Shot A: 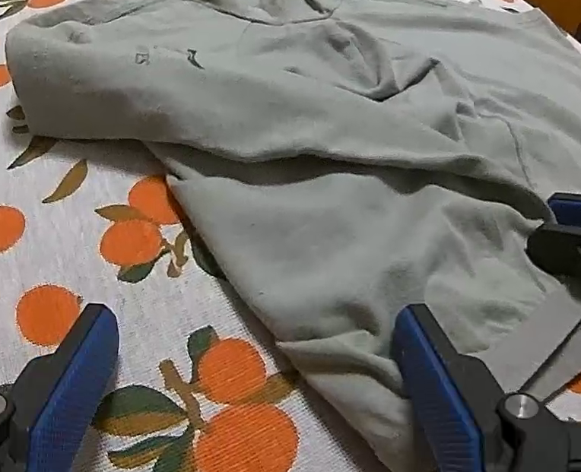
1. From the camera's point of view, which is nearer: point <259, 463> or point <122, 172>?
Of point <259, 463> and point <122, 172>, the camera is closer to point <259, 463>.
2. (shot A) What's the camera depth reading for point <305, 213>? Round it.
The distance from the camera to point <305, 213> is 15 centimetres.
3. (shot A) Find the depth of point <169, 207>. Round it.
The camera is separated from point <169, 207> by 16 centimetres.
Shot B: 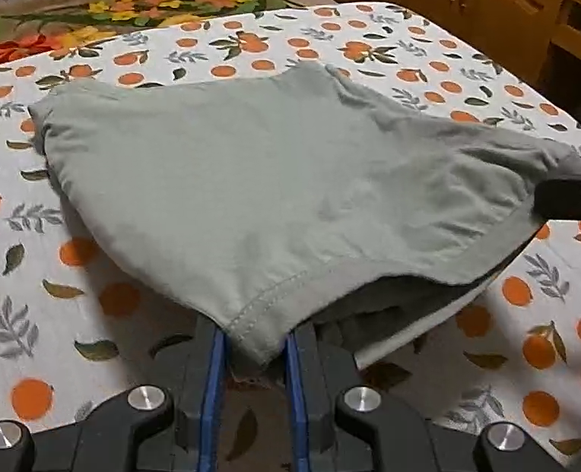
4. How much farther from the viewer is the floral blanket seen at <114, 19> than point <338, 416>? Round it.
In this image, the floral blanket seen at <114, 19> is behind point <338, 416> by roughly 100 centimetres.
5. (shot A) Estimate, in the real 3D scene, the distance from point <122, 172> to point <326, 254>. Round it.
The actual distance between point <122, 172> and point <326, 254> is close to 8 centimetres.
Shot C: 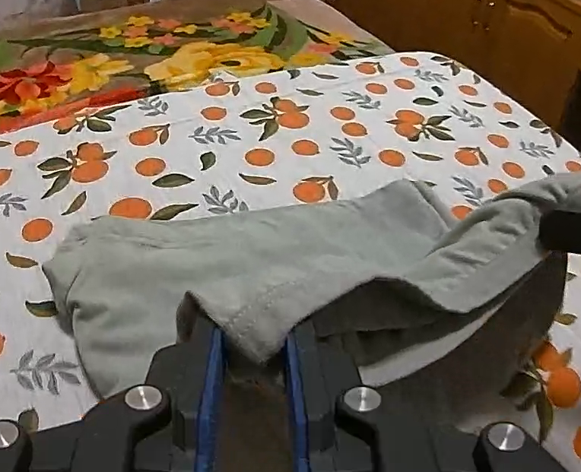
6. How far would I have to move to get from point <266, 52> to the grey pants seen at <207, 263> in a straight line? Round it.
In the real scene, point <266, 52> and the grey pants seen at <207, 263> are separated by 96 centimetres, point to point.
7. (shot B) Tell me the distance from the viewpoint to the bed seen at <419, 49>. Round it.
The estimated depth of the bed seen at <419, 49> from the camera is 45 centimetres.
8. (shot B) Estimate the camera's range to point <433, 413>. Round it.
The camera sees point <433, 413> at a depth of 19 centimetres.
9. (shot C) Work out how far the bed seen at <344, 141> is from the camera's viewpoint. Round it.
The bed seen at <344, 141> sits 35 centimetres from the camera.
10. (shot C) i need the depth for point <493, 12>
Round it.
Point <493, 12> appears at a camera distance of 130 centimetres.
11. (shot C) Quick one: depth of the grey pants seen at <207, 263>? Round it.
The depth of the grey pants seen at <207, 263> is 23 centimetres.
